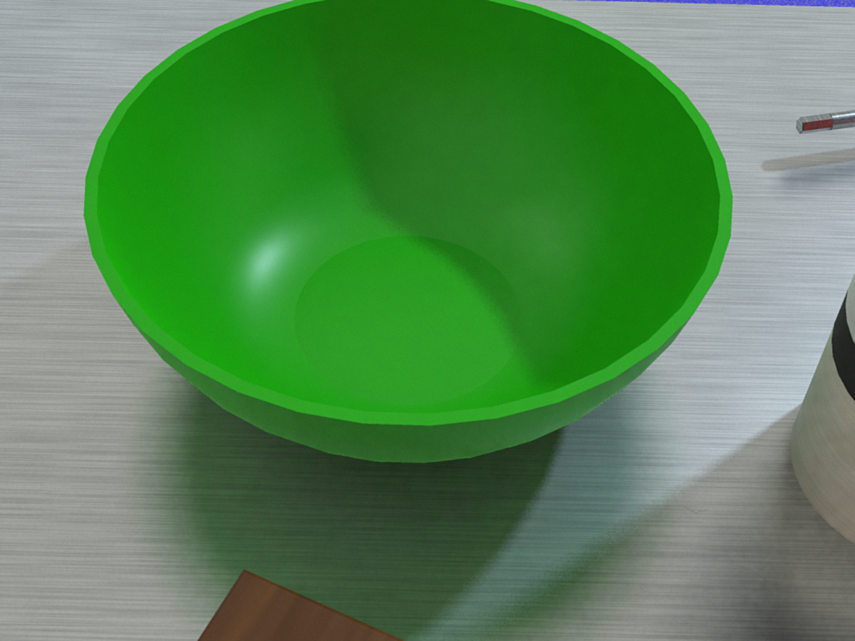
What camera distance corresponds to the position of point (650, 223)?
0.321 m

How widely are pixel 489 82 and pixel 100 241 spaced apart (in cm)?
13.0

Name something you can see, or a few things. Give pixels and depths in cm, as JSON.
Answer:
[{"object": "bowl", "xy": [407, 221], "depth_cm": 35.7}]

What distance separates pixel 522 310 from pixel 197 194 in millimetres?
94

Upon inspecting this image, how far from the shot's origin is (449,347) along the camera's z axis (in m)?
0.327

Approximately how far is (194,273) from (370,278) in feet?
0.165

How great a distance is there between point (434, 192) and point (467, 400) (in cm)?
7.4

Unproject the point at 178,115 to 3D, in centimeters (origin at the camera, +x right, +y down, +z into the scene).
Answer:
(-6.6, -5.5, 32.6)

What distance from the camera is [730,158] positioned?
387 mm

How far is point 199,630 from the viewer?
275 millimetres

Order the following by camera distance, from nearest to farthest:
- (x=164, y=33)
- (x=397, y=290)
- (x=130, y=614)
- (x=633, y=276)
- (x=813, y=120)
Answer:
(x=130, y=614) → (x=633, y=276) → (x=397, y=290) → (x=813, y=120) → (x=164, y=33)

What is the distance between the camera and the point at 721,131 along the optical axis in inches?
15.56

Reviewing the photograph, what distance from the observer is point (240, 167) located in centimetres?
34.3

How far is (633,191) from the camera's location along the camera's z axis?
329 millimetres

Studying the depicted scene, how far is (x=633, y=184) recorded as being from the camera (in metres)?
0.330

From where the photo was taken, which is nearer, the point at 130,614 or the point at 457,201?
the point at 130,614

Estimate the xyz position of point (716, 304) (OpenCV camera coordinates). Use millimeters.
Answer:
(81, -5, 345)

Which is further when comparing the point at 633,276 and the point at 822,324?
the point at 822,324
